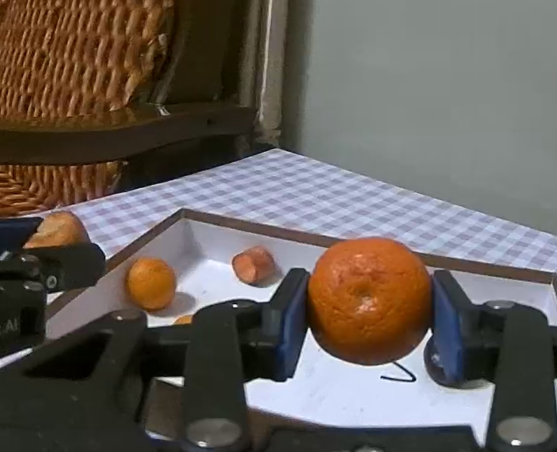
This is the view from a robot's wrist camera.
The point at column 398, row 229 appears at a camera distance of 56.6 centimeters.
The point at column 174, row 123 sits 71.4 centimeters from the camera.
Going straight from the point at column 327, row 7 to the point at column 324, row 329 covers 72.8 centimeters.
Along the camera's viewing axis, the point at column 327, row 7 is 75.8 centimeters out.
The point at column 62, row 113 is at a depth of 91.6 centimeters.
